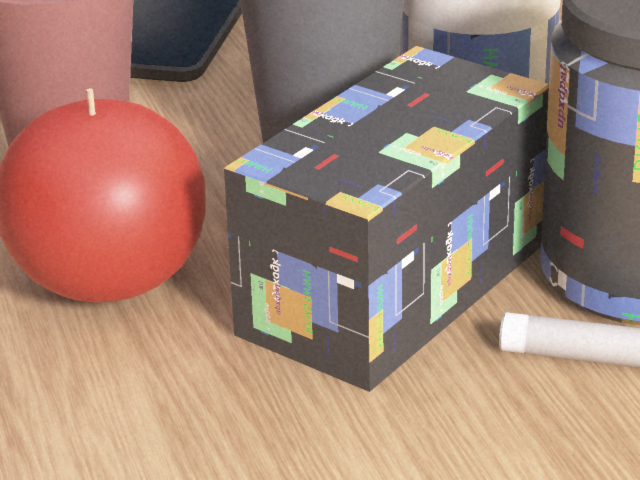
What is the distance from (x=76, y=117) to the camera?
2.199ft

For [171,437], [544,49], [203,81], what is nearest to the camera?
[171,437]

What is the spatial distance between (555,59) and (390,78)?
0.247 ft

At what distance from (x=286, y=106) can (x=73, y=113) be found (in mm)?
107

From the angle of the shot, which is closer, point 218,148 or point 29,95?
point 29,95

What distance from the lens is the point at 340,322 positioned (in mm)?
635

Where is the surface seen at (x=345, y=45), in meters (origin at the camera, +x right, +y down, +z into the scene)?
(0.011, -0.080, 0.722)

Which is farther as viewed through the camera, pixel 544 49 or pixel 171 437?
pixel 544 49

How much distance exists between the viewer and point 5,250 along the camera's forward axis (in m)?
0.735

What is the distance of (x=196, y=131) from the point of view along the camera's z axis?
0.822 metres

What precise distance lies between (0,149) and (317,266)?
0.240 m

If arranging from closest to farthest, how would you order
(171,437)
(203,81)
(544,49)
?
(171,437)
(544,49)
(203,81)

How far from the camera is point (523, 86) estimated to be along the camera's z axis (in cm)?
68.6

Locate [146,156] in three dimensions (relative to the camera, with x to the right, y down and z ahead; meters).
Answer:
(-0.066, -0.032, 0.661)

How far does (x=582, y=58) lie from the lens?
2.082 ft

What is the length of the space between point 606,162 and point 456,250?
6.7cm

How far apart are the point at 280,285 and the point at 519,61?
19.9 cm

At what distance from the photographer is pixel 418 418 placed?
0.629 metres

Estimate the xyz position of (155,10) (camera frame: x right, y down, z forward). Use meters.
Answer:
(-0.087, -0.121, 0.922)

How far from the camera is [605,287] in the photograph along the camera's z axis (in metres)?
0.666

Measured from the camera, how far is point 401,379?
2.132 ft

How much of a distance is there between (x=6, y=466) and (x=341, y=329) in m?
0.129
